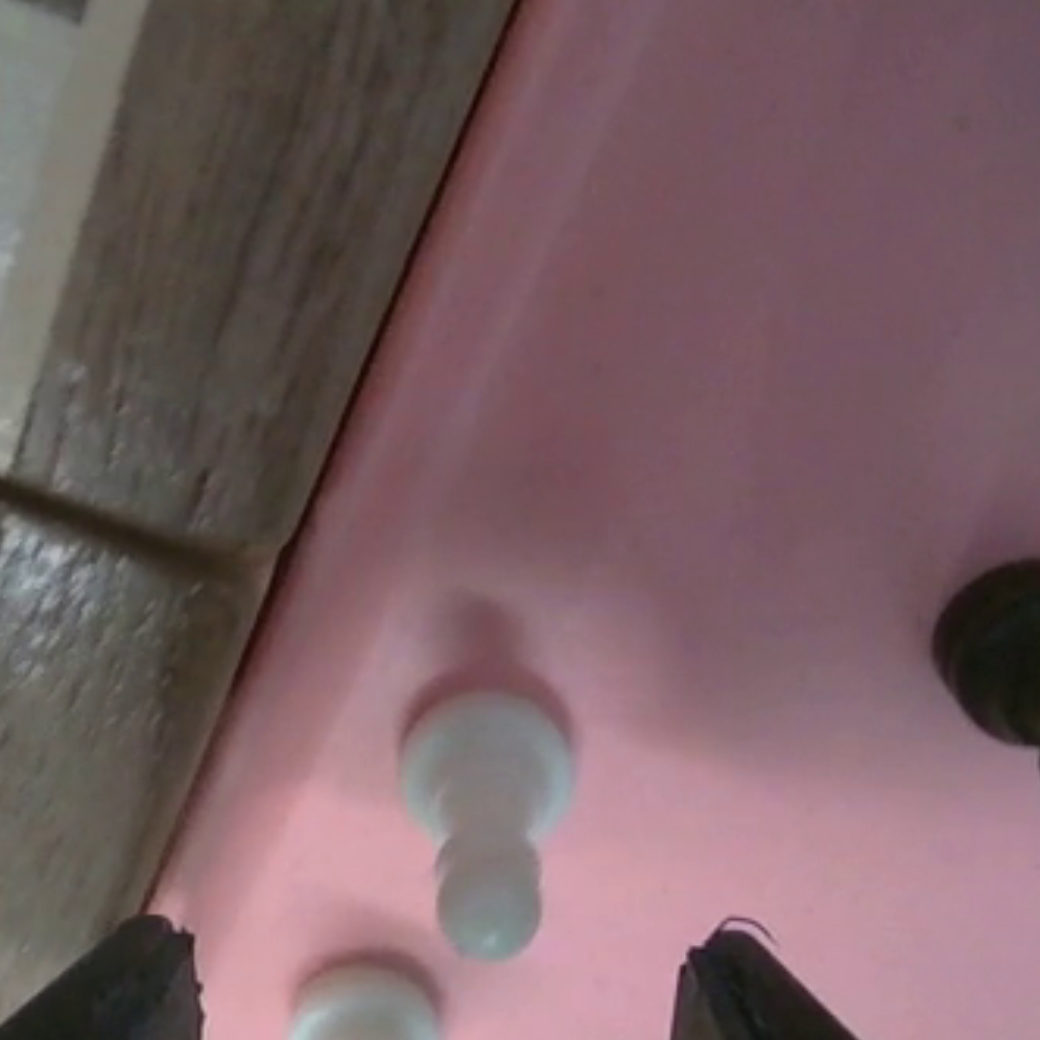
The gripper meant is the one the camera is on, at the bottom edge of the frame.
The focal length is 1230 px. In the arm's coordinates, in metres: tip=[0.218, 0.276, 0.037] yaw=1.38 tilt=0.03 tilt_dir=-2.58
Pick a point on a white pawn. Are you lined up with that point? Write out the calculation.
White pawn: pixel (364, 1019)
Spot straight below the gripper: (452, 873)
Offset right in the picture ≈ -0.009 m
Offset up in the picture ≈ -0.021 m
Picture right, in the arm's axes = (cos(yaw), sin(yaw)) = (cos(1.38), sin(1.38)) = (0.190, 0.982)
Picture up, in the arm's axes = (-sin(yaw), cos(yaw)) = (-0.982, 0.190)
Move = offset right × picture right + offset up × picture up = -0.009 × (0.190, 0.982) + (-0.021) × (-0.982, 0.190) = (0.019, -0.013) m
New position = tip + move = (0.218, 0.276) + (0.019, -0.013) = (0.237, 0.263) m
Distance to move = √(0.019² + (-0.013)²) = 0.023 m
Lined up (within 0.02 m)? 0.023 ≥ 0.02, so no
